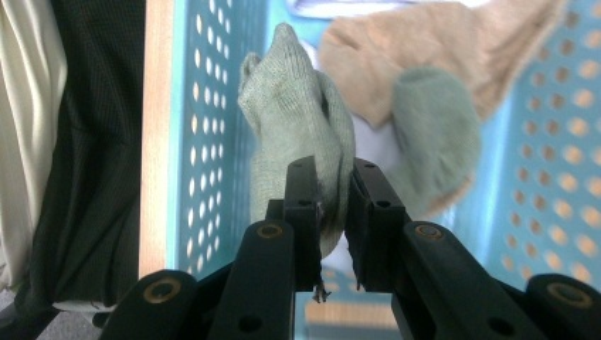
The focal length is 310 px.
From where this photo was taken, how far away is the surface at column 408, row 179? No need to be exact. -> 170 millimeters
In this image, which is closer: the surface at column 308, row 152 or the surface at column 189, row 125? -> the surface at column 308, row 152
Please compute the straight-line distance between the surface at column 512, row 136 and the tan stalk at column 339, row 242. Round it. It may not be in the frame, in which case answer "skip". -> skip
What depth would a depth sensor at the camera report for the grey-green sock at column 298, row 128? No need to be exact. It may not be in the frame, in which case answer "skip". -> 111 millimeters
